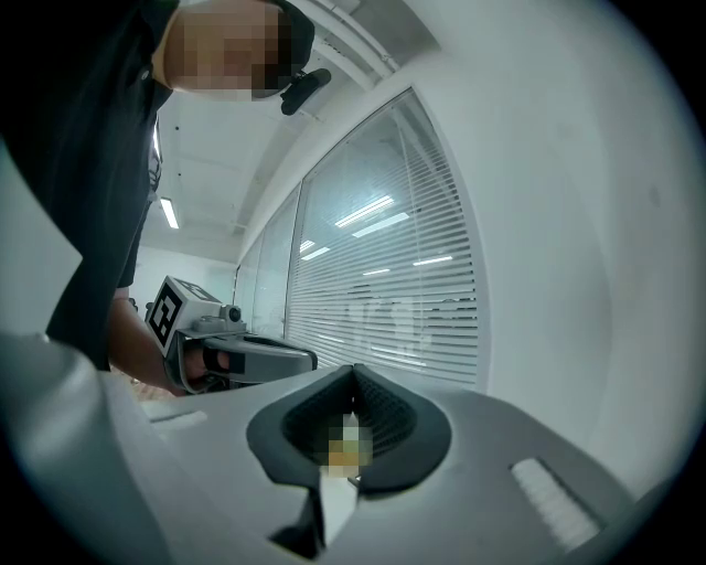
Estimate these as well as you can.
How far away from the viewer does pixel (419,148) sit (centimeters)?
Approximately 54.4 centimeters.

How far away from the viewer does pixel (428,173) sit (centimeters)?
Approximately 51.1 centimeters.

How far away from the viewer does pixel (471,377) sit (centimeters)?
Approximately 34.2 centimeters.

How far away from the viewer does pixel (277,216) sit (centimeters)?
Approximately 175.4 centimeters.

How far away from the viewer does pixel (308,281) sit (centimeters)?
Approximately 98.6 centimeters.

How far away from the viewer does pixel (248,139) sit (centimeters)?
Approximately 179.9 centimeters.

